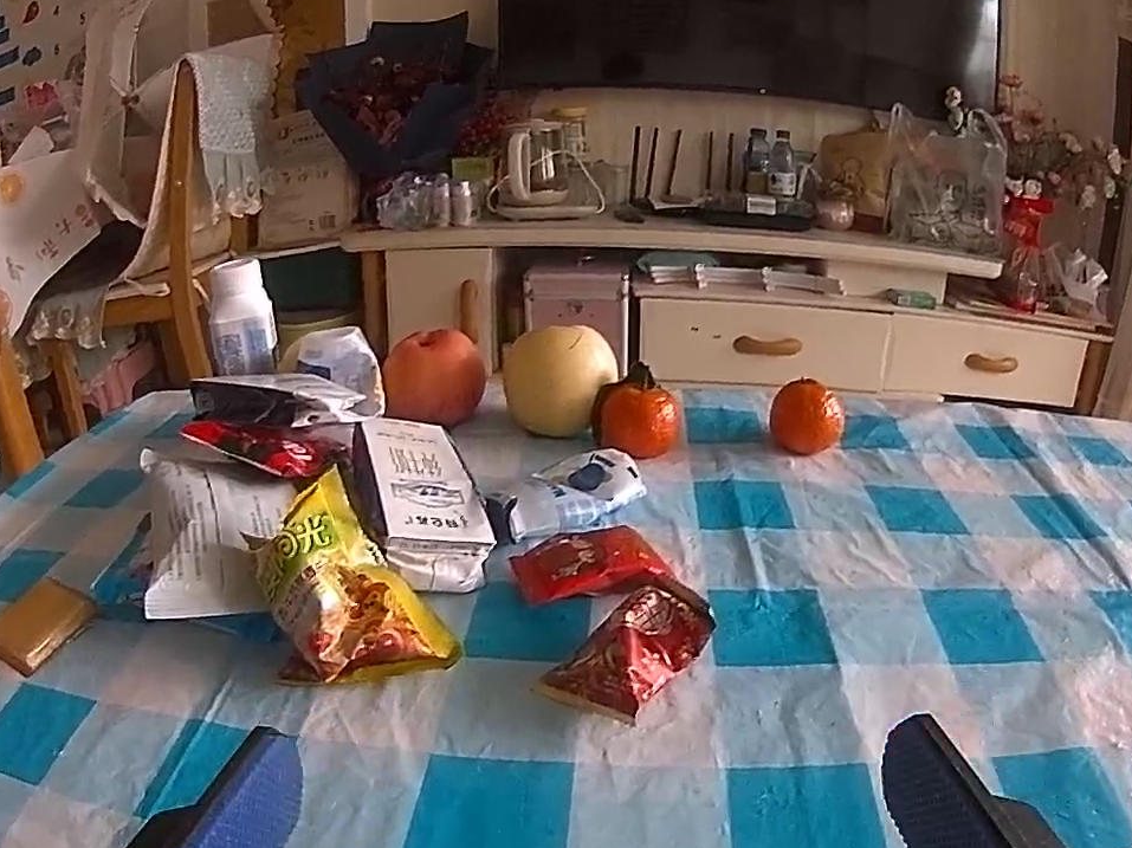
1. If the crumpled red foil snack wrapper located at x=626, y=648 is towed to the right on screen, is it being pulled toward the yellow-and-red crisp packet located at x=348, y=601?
No
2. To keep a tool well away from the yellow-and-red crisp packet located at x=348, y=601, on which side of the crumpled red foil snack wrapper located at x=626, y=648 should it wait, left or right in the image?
Right
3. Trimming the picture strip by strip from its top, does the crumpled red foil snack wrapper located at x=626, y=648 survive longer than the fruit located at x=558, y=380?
Yes
